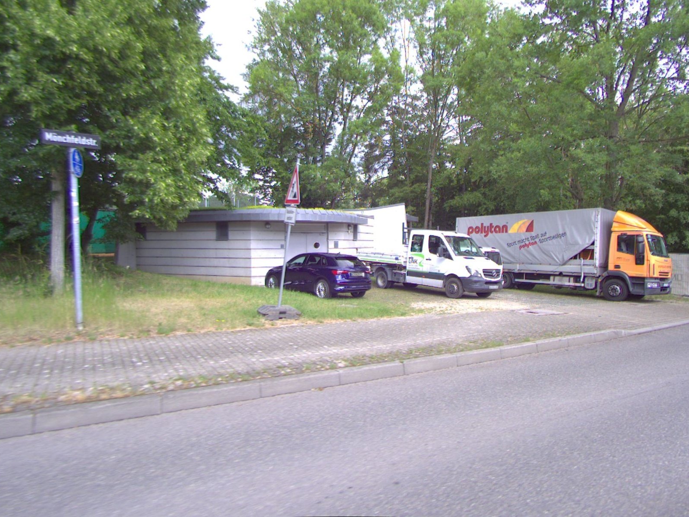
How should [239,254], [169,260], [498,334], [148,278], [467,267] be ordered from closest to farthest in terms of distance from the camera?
[498,334], [148,278], [467,267], [239,254], [169,260]

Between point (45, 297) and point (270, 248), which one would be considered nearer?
point (45, 297)

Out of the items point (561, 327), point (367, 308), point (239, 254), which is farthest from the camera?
point (239, 254)

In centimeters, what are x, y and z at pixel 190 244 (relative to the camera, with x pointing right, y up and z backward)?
(-679, 59, -1870)

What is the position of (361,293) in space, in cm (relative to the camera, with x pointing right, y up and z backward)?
(57, -112, -1423)

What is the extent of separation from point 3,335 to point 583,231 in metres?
18.4

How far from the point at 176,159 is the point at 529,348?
7.41 metres

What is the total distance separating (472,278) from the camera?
14207 mm

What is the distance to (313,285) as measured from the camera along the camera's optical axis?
13.4 m

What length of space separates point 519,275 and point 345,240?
824 cm

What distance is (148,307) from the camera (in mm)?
8039

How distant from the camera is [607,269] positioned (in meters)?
16.6

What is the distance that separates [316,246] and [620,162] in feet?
41.5

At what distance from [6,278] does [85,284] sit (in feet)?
10.1

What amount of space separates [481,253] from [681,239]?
17.6m

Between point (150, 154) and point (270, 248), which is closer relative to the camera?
point (150, 154)

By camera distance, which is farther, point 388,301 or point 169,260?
point 169,260

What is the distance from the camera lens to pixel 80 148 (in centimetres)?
774

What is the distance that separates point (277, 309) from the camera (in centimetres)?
822

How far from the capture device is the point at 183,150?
8.72 metres

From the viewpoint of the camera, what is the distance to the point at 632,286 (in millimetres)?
15866

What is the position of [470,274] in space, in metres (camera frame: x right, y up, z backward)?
(4.19, -0.51, -14.12)

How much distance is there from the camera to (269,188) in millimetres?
37805
